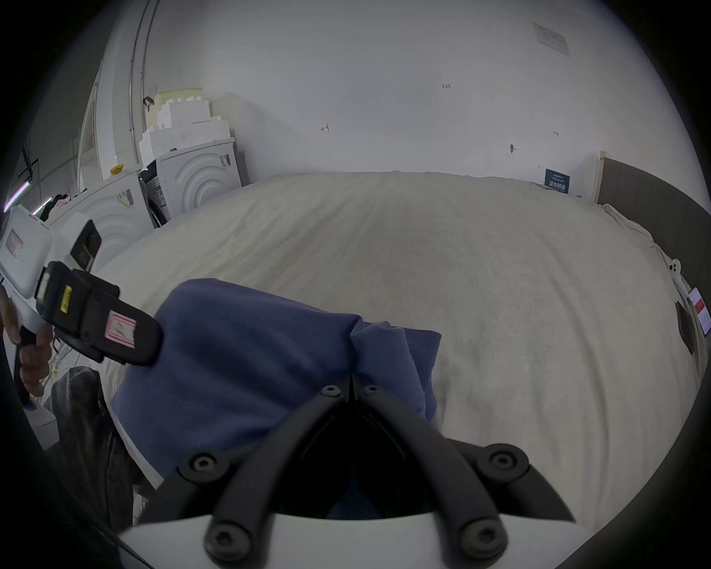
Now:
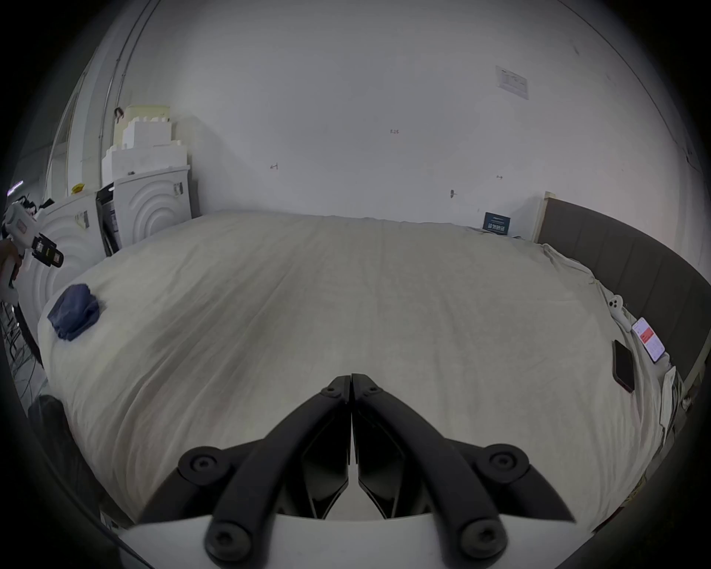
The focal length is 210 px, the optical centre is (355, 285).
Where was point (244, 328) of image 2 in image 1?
[340, 254]
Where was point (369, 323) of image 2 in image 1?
[479, 247]
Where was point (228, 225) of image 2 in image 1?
[286, 184]
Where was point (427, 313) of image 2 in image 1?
[529, 244]
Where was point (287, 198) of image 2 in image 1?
[342, 158]
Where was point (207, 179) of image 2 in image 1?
[254, 149]
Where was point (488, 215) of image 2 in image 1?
[548, 171]
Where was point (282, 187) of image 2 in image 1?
[335, 147]
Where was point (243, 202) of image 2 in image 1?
[295, 166]
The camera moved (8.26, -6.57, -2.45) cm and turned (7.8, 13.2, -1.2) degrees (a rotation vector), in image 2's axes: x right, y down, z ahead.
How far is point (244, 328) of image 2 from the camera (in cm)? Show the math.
Same point in image 1: (340, 254)
Lens distortion: too large to triangulate
Depth by eye ~ 26.8 cm
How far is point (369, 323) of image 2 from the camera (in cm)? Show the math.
Same point in image 1: (479, 247)
Lens distortion: too large to triangulate
Depth by eye ~ 30.1 cm
